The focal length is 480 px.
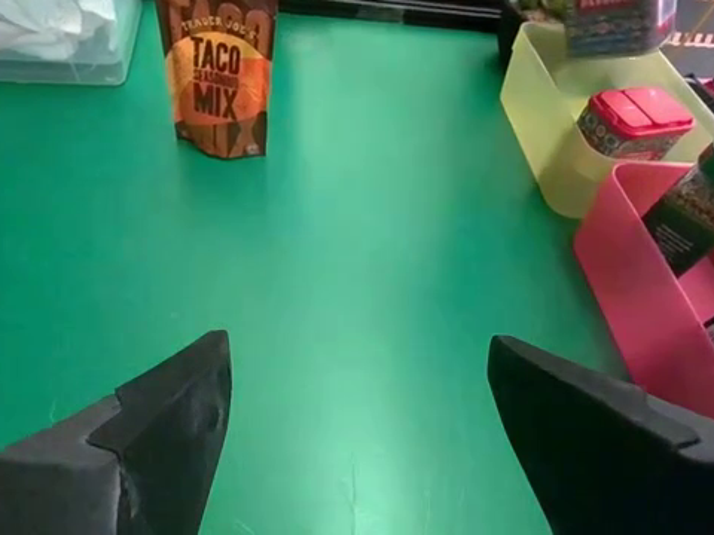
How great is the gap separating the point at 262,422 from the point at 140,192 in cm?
19.1

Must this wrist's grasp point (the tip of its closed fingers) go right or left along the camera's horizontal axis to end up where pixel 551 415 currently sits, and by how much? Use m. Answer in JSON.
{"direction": "right", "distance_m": 0.032}

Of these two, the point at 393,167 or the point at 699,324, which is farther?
the point at 393,167

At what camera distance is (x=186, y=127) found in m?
0.357

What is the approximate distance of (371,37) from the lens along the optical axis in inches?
20.60

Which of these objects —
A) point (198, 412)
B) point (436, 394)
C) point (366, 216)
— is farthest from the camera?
point (366, 216)

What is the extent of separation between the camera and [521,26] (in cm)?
43.7

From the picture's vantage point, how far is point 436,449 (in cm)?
26.7

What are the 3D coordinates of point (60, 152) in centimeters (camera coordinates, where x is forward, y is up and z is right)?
(34.6, 8.7, -22.4)

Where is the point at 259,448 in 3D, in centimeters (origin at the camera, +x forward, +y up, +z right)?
(24.9, -9.5, -5.1)

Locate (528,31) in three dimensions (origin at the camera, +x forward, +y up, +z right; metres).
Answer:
(0.446, 0.212, 0.154)

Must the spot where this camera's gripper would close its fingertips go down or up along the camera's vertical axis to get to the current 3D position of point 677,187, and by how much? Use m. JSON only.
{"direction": "up", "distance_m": 0.068}

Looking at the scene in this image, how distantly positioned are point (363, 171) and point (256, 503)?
256 millimetres

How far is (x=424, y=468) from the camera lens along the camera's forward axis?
260 millimetres

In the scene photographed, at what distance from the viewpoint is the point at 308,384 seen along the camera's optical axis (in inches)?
10.83

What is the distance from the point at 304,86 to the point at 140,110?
14.8 cm

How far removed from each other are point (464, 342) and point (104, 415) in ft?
0.884

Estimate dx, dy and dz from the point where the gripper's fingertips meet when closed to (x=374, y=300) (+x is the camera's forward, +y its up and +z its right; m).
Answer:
(0.209, -0.003, 0.009)

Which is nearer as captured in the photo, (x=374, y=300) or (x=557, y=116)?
(x=374, y=300)

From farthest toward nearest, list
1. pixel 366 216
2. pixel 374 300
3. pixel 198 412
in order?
pixel 366 216 → pixel 374 300 → pixel 198 412

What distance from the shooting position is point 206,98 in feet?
1.098

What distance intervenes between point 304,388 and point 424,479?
0.080m

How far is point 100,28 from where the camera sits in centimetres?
37.2

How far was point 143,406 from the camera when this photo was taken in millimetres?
67

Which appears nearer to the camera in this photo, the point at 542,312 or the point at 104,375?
the point at 104,375

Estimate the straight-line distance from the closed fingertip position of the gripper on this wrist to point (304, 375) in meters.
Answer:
0.177

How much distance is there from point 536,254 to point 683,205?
0.312 feet
